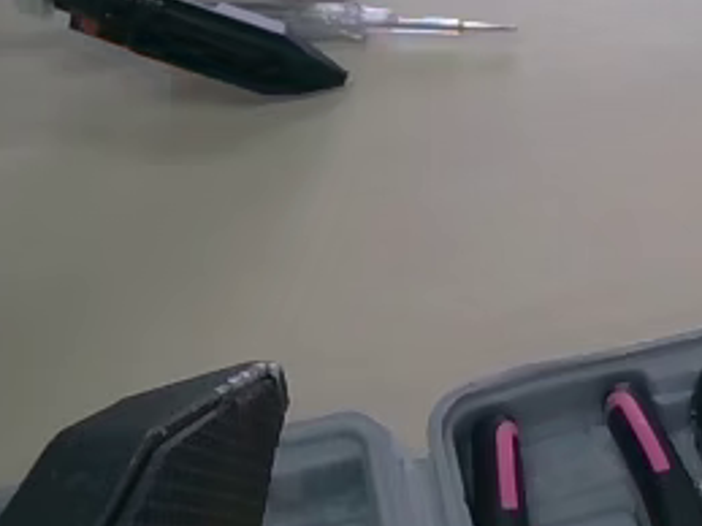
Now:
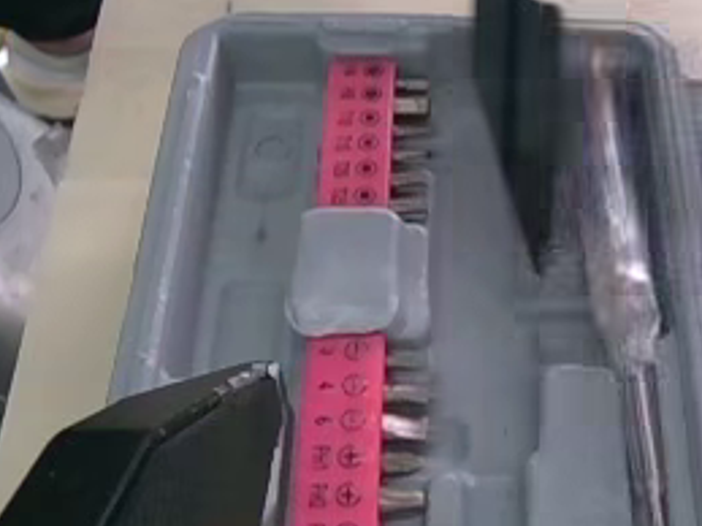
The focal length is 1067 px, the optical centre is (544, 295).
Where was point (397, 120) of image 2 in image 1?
out of view
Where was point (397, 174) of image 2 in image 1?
out of view
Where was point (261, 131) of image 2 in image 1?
out of view
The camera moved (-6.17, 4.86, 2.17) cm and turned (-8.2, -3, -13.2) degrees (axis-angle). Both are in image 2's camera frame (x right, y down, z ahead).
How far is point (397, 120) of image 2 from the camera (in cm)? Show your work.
In image 1: out of view, so can't triangulate
Depth by eye ≈ 25.5 cm
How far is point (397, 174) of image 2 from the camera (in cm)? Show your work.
In image 1: out of view, so can't triangulate
Depth by eye ≈ 24.6 cm
